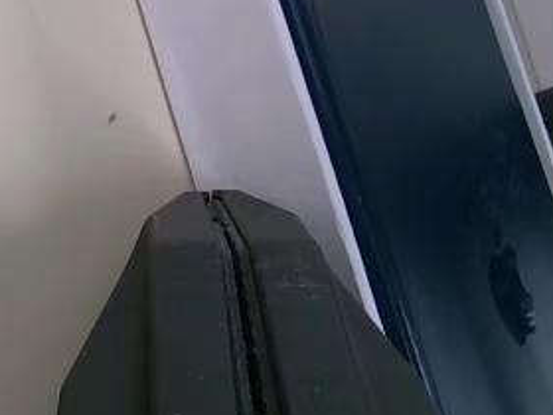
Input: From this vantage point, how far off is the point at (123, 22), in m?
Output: 0.107
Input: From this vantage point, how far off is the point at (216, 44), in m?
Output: 0.104
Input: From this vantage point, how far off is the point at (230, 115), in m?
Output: 0.104
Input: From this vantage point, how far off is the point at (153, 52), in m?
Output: 0.111
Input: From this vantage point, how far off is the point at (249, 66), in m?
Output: 0.101
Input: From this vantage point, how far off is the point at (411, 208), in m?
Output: 0.109
